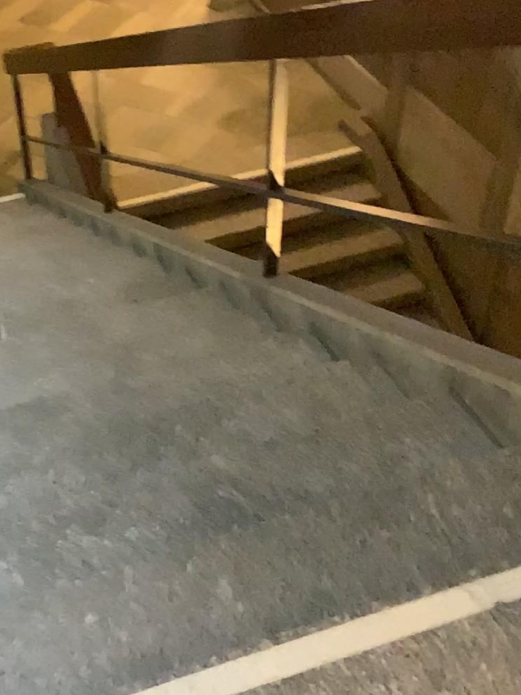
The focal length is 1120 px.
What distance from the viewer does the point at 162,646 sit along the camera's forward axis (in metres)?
1.72

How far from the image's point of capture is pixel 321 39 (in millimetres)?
2492

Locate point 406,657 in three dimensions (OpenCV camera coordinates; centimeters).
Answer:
(20, 43, 157)

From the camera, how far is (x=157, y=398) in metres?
2.75

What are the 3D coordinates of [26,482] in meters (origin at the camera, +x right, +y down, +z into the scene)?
(-0.50, 0.29, 2.36)

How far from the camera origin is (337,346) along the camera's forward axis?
287cm

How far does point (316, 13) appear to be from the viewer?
2.54 meters

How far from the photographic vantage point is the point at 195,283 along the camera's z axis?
3746 mm

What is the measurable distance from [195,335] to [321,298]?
41cm

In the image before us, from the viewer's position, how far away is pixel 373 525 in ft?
6.51

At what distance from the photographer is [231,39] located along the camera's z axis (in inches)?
107

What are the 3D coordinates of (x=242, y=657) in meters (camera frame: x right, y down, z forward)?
(-0.03, 0.44, 1.57)

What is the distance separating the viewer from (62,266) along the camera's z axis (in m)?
4.37
